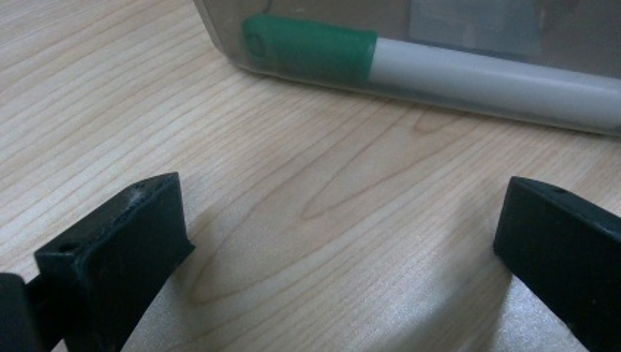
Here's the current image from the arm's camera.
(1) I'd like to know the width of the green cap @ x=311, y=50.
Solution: 2.0 cm.
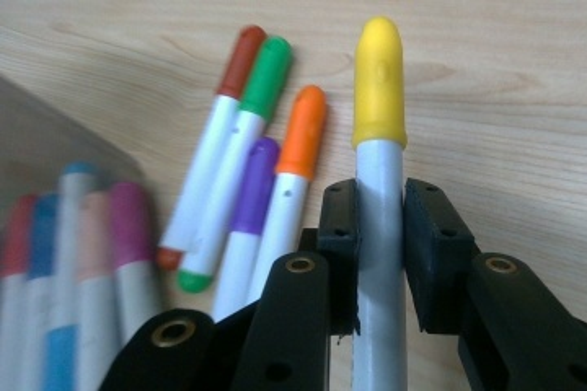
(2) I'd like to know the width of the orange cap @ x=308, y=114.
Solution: 1.4 cm.
